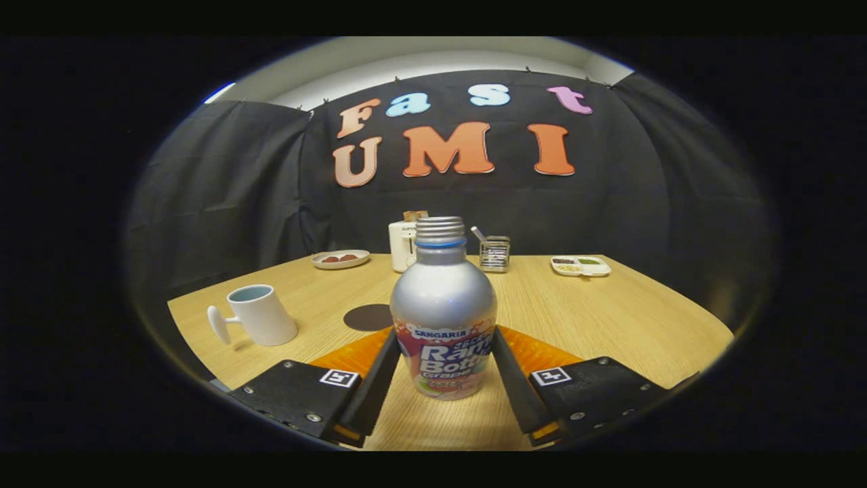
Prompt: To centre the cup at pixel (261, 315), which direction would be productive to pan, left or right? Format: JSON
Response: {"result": "left"}

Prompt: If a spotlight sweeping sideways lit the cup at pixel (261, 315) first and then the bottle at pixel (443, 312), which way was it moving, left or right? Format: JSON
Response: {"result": "right"}

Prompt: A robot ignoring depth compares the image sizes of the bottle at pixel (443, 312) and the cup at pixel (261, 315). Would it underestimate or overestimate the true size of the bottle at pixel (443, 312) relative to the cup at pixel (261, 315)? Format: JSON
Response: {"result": "overestimate"}

